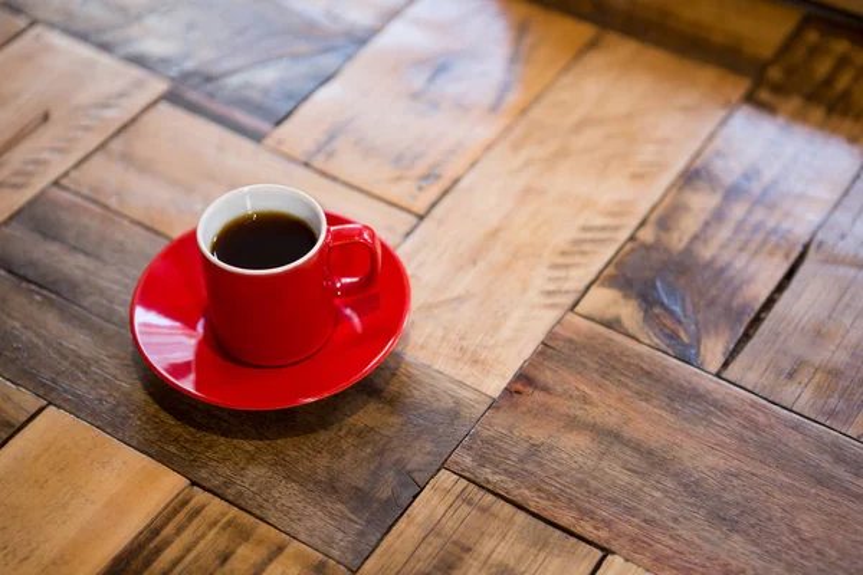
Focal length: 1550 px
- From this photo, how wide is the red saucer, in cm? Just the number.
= 12.5
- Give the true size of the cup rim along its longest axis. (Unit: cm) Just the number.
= 5.8
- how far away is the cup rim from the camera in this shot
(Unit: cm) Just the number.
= 67.6
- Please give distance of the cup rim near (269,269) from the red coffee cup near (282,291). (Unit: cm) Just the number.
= 1.1
